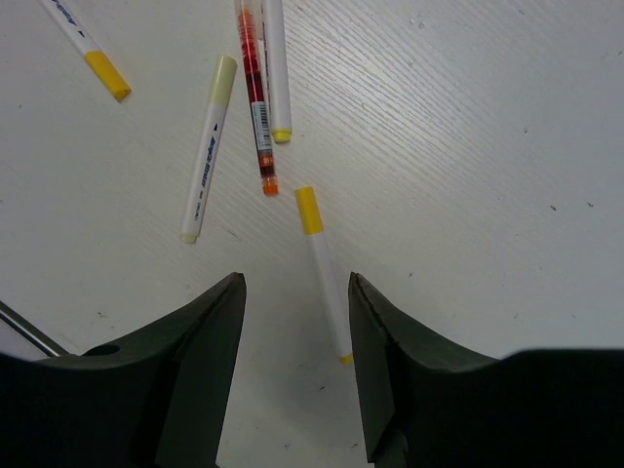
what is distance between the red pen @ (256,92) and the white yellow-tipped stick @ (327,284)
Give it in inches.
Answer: From the red pen @ (256,92) to the white yellow-tipped stick @ (327,284) it is 5.2 inches.
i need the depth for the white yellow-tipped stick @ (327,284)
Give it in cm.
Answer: In camera coordinates, the white yellow-tipped stick @ (327,284) has a depth of 25.8 centimetres.
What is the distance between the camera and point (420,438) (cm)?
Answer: Point (420,438) appears at a camera distance of 6.3 centimetres.
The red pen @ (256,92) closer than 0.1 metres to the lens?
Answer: no
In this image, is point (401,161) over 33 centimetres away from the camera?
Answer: no
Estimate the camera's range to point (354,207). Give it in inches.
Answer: From the lens, point (354,207) is about 9.9 inches away.
